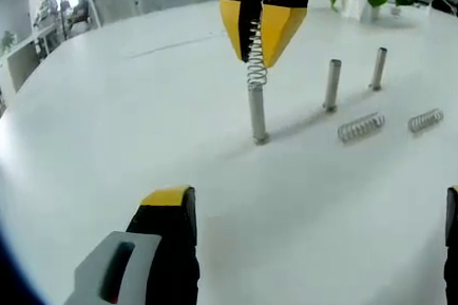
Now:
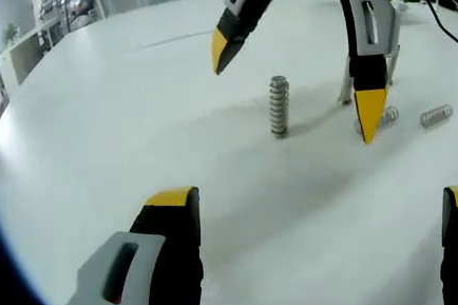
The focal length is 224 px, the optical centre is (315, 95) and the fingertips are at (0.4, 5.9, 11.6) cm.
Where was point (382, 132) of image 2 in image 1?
[368, 138]
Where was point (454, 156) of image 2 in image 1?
[446, 159]
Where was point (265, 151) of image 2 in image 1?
[250, 158]
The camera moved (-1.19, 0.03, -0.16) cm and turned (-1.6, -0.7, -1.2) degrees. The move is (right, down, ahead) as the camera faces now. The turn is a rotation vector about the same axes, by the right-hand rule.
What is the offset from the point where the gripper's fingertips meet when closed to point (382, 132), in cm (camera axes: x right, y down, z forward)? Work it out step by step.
In image 1: (368, 138)
Lens distortion: small
Without the rotation = (368, 138) rotated by (1.6, 0.7, 1.2) degrees = (370, 133)
Disparity in x = 370 - 382 = -12 px
Pixels from centre = 370 - 315 = 55 px
Depth = (focal length * move right - pixels from centre * move ahead) / disparity = (224 * (-1.19) - 55 * (-0.16)) / (-12) = (-266.56 - (-8.8)) / (-12) = -257.76 / (-12) = 21.5 cm
Right of the camera ≈ 6.6 cm
Down from the camera ≈ 3.7 cm
From the fingertips = (right, down, depth) - fingertips = (6.6, 3.7, 21.5) - (0.4, 5.9, 11.6) = (6.2, -2.2, 9.9) cm
Between the fingers? no
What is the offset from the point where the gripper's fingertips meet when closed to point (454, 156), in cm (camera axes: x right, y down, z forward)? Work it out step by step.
In image 1: (446, 159)
Lens distortion: too large to triangulate
Depth by eye ≈ 19.6 cm
Right of the camera ≈ 14.5 cm
Down from the camera ≈ 6.5 cm
From the fingertips = (right, down, depth) - fingertips = (14.5, 6.5, 19.6) - (0.4, 5.9, 11.6) = (14.1, 0.6, 8.0) cm
Between the fingers? no
